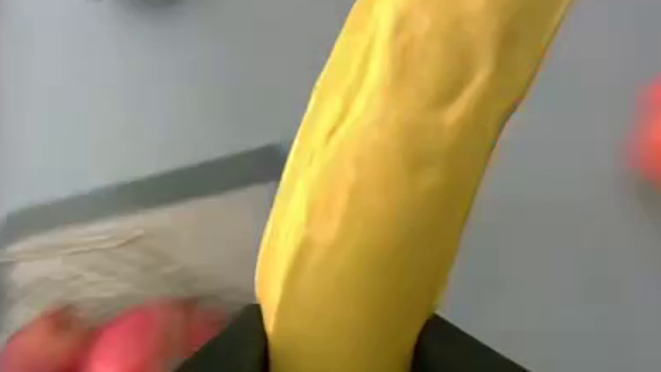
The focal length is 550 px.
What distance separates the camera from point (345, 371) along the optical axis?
87 mm

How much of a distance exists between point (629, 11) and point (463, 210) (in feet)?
0.848

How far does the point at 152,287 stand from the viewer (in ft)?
1.187

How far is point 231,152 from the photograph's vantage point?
0.365 meters

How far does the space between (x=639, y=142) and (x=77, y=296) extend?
0.358 metres

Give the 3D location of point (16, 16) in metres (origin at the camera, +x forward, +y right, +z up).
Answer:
(0.490, -0.284, 0.154)

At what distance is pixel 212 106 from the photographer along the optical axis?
15.01 inches

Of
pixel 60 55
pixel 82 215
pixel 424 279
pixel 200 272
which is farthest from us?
pixel 60 55

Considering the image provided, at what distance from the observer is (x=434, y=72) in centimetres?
8.6

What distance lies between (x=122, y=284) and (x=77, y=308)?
0.143 ft

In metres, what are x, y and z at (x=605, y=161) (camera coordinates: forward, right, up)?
(0.282, 0.133, 0.011)

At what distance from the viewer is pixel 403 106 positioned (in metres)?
0.086

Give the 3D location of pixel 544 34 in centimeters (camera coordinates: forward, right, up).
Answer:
(9.1, 3.3, 2.3)

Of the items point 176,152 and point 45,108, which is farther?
point 45,108

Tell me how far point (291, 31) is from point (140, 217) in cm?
16.3

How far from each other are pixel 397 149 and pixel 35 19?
1.628 feet

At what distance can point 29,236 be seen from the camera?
0.417 meters

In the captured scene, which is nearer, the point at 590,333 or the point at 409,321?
the point at 409,321

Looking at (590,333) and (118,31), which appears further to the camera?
(118,31)

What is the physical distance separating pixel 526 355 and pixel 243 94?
9.23 inches

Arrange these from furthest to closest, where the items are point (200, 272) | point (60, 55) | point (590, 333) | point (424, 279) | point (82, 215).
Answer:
point (60, 55) > point (82, 215) > point (200, 272) > point (590, 333) > point (424, 279)

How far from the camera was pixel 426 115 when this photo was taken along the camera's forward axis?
0.086m

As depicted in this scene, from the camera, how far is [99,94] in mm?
426
